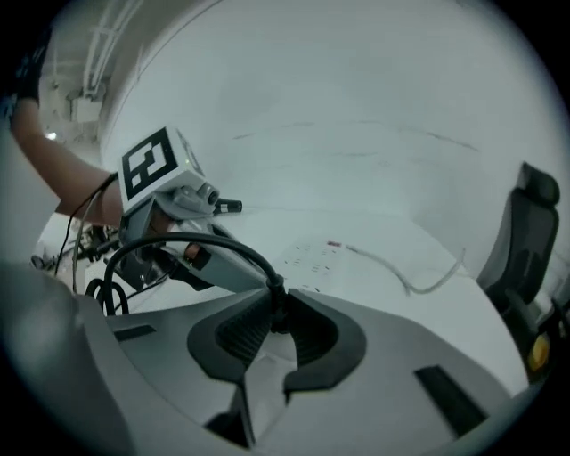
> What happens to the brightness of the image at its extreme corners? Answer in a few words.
It darkens to black
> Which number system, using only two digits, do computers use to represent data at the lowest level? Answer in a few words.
The binary system
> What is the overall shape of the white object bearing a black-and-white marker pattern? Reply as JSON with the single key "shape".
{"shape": "cube"}
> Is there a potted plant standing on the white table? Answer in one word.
No
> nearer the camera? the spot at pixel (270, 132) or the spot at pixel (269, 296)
The spot at pixel (269, 296).
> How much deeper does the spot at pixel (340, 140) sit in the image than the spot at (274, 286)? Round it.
Depth difference is 28 cm.
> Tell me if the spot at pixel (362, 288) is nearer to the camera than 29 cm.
Yes.
